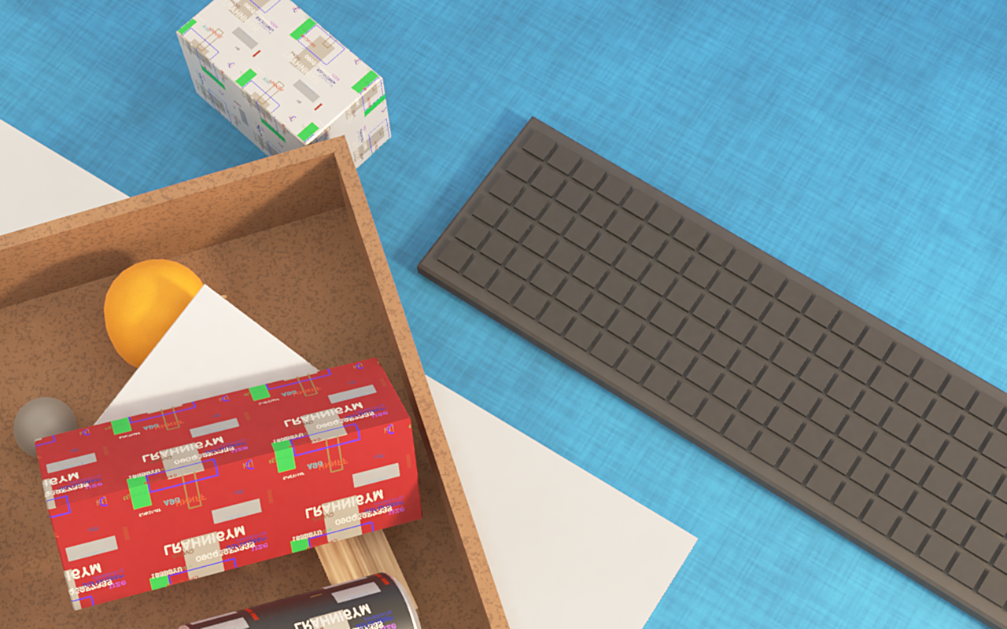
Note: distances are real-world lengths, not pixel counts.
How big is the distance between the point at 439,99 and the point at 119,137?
0.212 m

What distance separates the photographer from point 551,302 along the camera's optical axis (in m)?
1.111

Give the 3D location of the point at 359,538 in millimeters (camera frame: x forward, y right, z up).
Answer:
(1033, -83, -129)

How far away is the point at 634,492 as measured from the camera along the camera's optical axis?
1.076 m

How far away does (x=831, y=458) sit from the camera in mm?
1064

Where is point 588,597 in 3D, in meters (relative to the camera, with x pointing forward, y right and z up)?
(1.048, 0.049, -0.165)

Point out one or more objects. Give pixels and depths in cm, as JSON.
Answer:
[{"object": "box", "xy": [283, 78], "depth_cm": 110.6}]

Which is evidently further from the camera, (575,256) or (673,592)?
(575,256)

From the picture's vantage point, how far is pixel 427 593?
104.7cm

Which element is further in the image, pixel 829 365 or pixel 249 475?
pixel 829 365

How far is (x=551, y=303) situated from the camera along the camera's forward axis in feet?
3.644

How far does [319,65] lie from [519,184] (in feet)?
0.480

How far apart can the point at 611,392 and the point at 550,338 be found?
5.0cm

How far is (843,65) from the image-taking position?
119.2 cm

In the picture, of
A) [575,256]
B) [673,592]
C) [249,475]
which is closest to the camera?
[249,475]

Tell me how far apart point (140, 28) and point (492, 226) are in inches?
11.30

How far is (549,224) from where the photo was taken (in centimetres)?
112.9

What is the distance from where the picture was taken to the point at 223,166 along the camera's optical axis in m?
1.169
